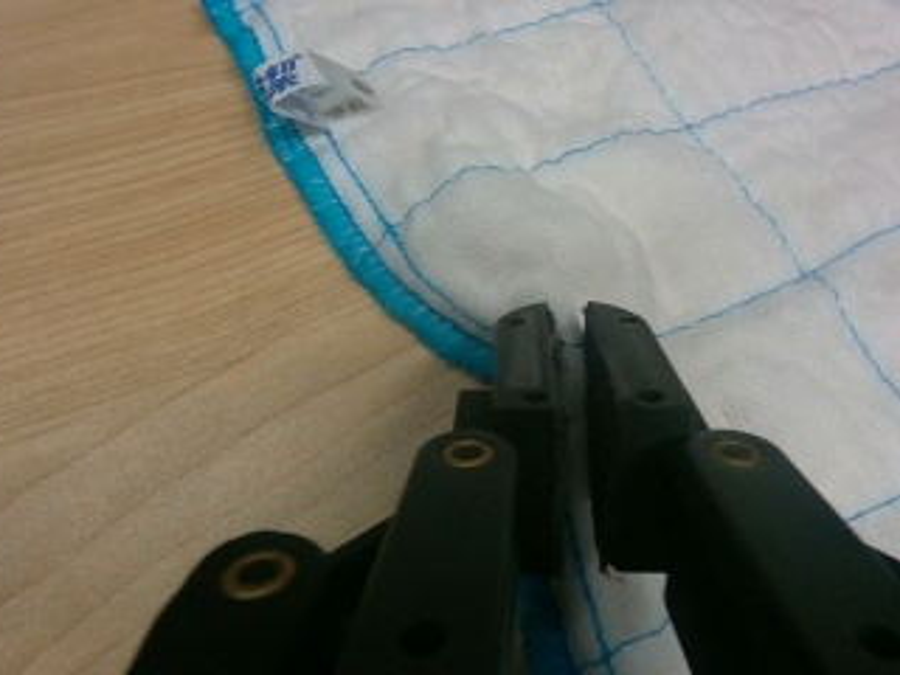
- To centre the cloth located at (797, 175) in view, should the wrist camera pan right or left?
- Right.
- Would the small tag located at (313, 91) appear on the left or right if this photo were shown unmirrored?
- Left.
